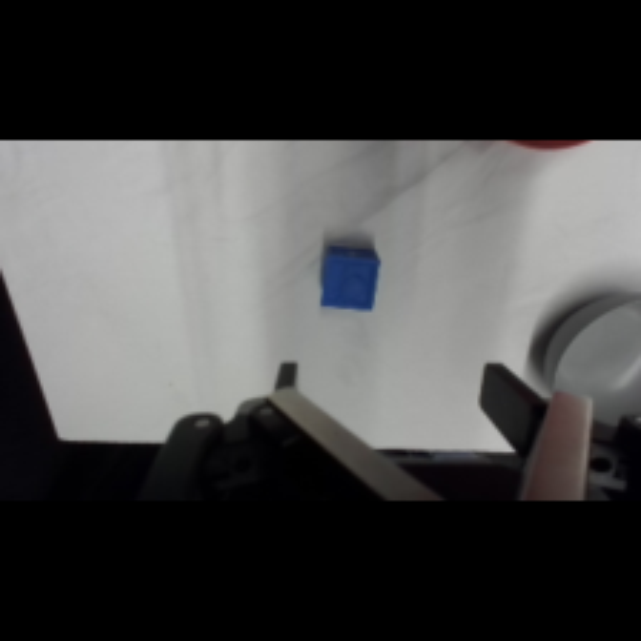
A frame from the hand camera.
Not the length, the width: how wide is the blue cube in inches? Answer in JSON. -> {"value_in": 2.1}
what depth is the blue cube at
(in inches) Answer in JSON. -> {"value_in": 14.2}
